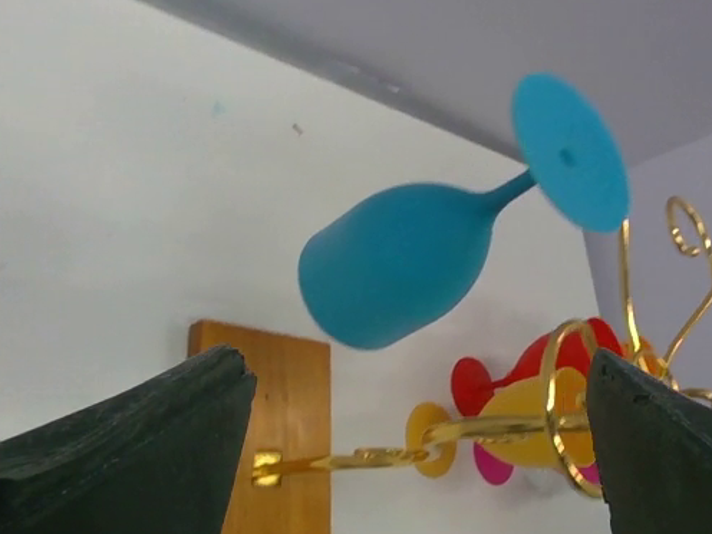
- How much distance separates the camera from the spot at (6, 12)? Round it. Reply in plain English.
- It's about 47 cm away.
- How much distance separates the camera from the spot at (88, 375)? Round it. Reply in plain English.
- It's about 43 cm away.
- How much distance separates the camera from the spot at (685, 68)? Round it. Reply in plain English.
- It's about 73 cm away.
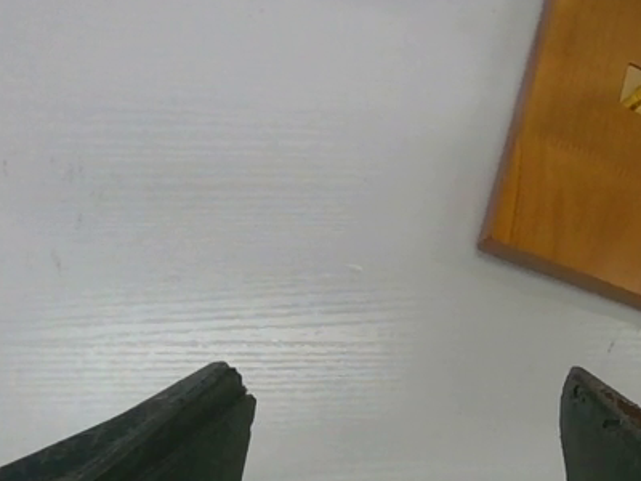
- How much distance separates the camera from the spot at (117, 141)? Round it. Reply in plain English.
- It's about 34 cm away.
- How much distance separates the camera from the spot at (109, 367)? Round it. Reply in plain English.
- It's about 31 cm away.
- How much distance separates the camera from the spot at (250, 214)? Round it. Reply in plain English.
- It's about 33 cm away.
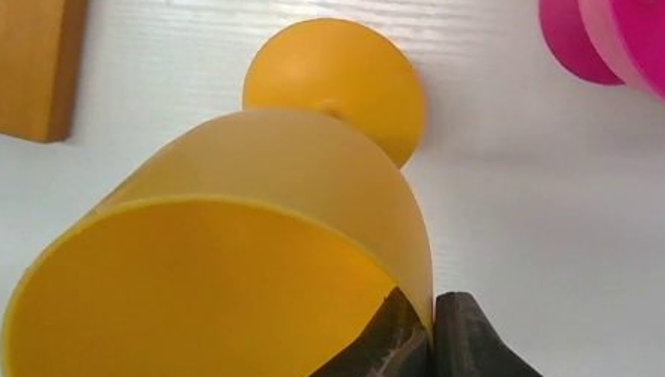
- How much distance separates the camera from the spot at (109, 57)? Round it. Reply in plain English.
- It's about 34 cm away.
- How much distance separates the camera from the spot at (246, 325)? Round it. Reply in plain English.
- It's about 16 cm away.
- How much distance separates the camera from the spot at (308, 46)? Round it. Reply in plain English.
- It's about 26 cm away.
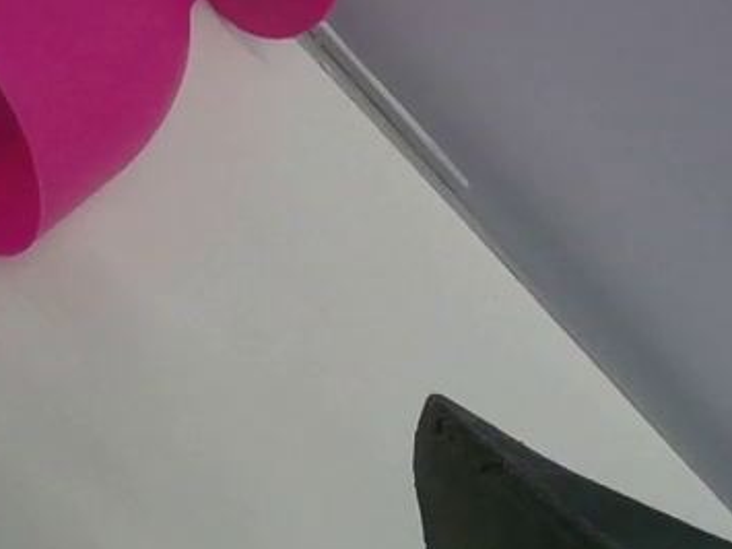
- How much distance separates the camera from the spot at (165, 93)? Round it. Reply in plain English.
- It's about 29 cm away.
- How much distance separates the camera from the spot at (221, 15)? Round it. Reply in plain English.
- It's about 39 cm away.
- How much distance separates the camera from the spot at (726, 5)? Round it. Reply in plain English.
- It's about 37 cm away.
